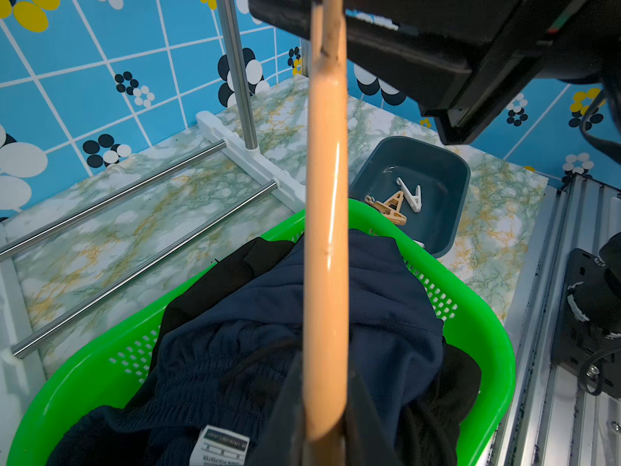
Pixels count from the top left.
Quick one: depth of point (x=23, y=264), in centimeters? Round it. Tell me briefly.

The z-distance from the camera to point (x=23, y=264) is 41 cm.

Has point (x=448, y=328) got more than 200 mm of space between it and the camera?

yes

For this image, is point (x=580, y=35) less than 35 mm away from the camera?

no

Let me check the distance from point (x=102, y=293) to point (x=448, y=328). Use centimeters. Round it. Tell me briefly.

Between point (x=102, y=293) and point (x=448, y=328), the distance is 44 cm.

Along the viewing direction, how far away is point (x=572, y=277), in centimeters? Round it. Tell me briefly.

Relative to the camera, point (x=572, y=277) sits at a depth of 38 cm.

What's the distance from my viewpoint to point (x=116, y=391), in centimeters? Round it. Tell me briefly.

In camera coordinates, point (x=116, y=391) has a depth of 27 cm.

